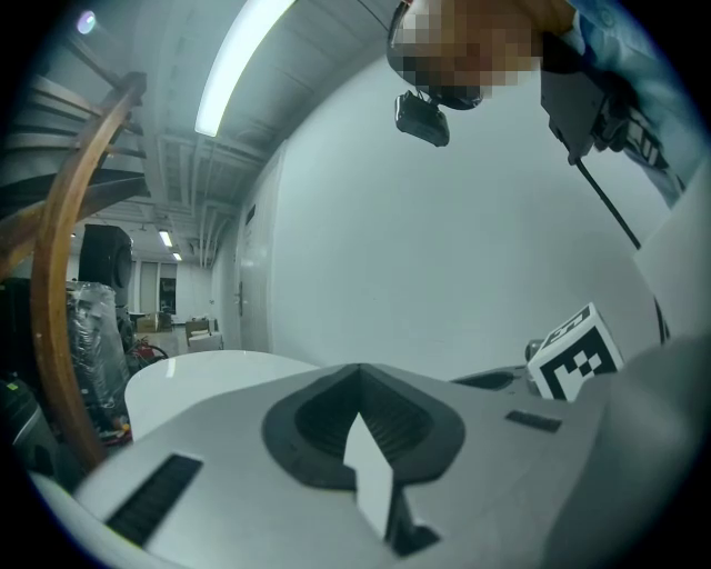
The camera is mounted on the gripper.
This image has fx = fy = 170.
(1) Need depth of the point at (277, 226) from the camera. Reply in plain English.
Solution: Its depth is about 63.0 cm.
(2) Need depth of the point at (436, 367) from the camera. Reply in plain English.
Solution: Its depth is about 23.3 cm.
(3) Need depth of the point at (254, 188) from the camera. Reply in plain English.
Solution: Its depth is about 94.8 cm.
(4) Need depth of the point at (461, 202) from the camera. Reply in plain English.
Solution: Its depth is about 21.3 cm.
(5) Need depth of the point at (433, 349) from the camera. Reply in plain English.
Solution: Its depth is about 23.9 cm.
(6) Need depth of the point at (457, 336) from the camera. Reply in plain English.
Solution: Its depth is about 21.8 cm.
